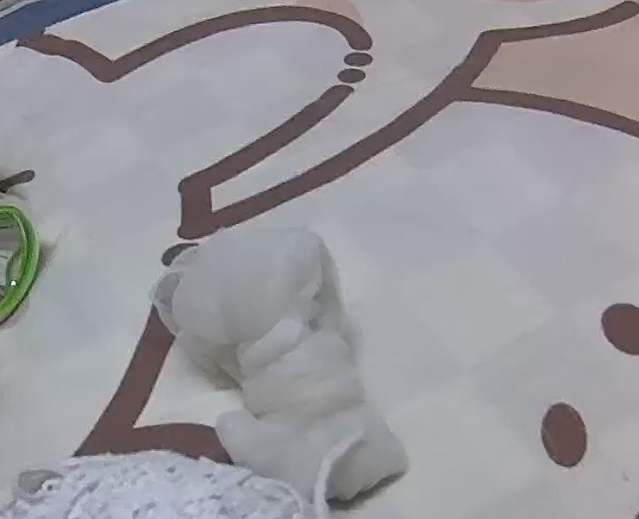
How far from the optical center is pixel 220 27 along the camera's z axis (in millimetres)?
300

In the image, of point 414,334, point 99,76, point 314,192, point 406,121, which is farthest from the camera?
point 99,76

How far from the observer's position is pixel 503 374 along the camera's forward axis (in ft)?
0.593

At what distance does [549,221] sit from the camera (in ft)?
0.705

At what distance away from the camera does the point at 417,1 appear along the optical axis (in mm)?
308

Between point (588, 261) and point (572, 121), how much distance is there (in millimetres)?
73

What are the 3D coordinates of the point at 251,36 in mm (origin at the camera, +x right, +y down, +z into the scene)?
(-29, -108, 296)

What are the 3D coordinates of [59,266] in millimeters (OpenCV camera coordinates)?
(-96, 1, 226)

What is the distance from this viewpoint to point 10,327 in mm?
211

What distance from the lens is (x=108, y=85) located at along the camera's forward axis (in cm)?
27.8

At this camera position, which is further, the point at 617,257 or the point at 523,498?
the point at 617,257

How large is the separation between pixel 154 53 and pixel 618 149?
0.207 meters

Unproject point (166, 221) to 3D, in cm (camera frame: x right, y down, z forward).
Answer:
(-5.5, -1.4, 23.3)

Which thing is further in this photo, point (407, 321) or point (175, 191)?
point (175, 191)

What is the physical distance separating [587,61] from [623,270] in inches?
4.66

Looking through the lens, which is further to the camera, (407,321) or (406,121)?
(406,121)

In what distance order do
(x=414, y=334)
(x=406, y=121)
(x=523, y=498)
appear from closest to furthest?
(x=523, y=498) < (x=414, y=334) < (x=406, y=121)

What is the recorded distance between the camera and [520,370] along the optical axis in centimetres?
18.1

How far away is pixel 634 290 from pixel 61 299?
7.73 inches

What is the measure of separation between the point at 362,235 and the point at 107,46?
0.167 metres

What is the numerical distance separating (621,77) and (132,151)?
0.216 m

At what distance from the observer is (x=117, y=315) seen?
0.687 ft

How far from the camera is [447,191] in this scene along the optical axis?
0.228m
